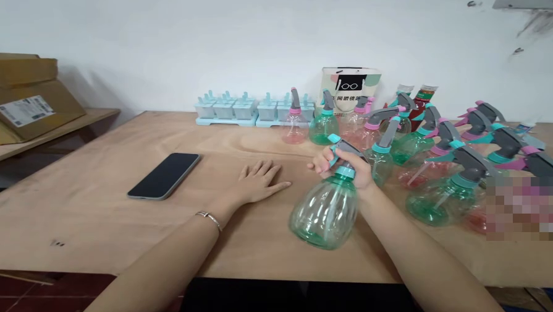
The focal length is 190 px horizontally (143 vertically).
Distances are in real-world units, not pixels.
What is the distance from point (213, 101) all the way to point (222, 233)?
1.733ft

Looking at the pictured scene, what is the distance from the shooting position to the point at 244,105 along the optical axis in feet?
2.024

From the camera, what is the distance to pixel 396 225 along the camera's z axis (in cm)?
26.4

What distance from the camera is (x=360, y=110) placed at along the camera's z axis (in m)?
0.484

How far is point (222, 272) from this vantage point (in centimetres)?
31.1

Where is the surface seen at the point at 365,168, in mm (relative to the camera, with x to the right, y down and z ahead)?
(129, 24, 271)

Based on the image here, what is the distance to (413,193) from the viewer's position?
15.52 inches

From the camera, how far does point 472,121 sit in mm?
365

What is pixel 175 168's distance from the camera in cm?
48.5

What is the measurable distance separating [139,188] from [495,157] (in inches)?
27.05

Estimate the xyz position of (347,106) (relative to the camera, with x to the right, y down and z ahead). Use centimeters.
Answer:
(22.4, -20.7, 56.7)

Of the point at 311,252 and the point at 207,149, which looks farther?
the point at 207,149

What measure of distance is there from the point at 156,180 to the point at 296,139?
0.371 meters

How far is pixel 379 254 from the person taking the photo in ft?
1.018

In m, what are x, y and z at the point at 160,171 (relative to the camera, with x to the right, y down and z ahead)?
(-0.267, 0.044, 0.479)

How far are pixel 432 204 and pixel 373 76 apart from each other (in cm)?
44.3

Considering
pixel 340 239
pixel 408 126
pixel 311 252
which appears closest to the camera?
pixel 340 239

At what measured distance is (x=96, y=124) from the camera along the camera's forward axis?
85.1cm

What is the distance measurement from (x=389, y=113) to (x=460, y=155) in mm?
176

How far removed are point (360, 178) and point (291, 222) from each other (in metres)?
0.128

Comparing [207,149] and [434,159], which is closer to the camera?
[434,159]

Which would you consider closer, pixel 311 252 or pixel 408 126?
pixel 311 252

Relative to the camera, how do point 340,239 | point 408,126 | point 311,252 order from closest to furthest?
point 340,239 → point 311,252 → point 408,126
